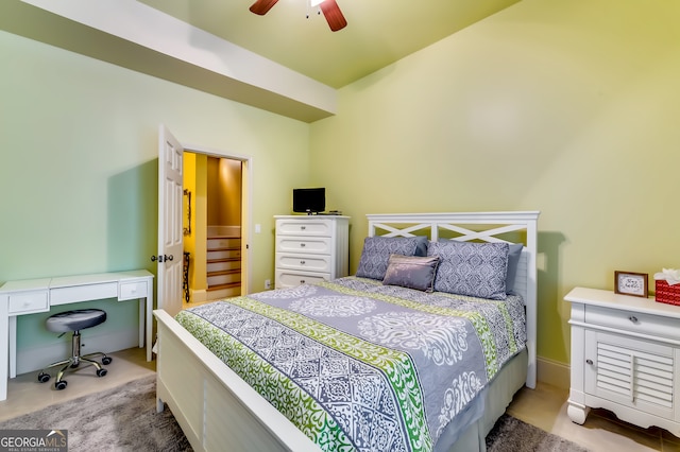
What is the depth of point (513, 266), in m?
2.301
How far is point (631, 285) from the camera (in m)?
1.933
